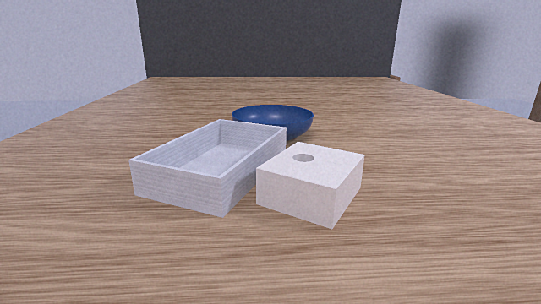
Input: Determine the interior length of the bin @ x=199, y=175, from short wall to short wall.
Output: 5.2 in.
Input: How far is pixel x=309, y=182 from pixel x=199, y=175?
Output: 3.1 in.
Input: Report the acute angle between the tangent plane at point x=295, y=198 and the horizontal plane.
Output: 90°.
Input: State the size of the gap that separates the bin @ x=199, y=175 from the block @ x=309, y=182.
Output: 0.6 in.
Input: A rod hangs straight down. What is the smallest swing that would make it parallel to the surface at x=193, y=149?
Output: 0°.
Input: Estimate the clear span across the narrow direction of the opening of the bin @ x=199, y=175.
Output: 3.1 in.
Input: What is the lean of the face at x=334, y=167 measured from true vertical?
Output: 90°.
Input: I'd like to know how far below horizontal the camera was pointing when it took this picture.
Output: 21°.
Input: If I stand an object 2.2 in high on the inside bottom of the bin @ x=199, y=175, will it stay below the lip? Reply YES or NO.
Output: NO.
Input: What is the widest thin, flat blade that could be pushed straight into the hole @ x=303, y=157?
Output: 0.7 in.
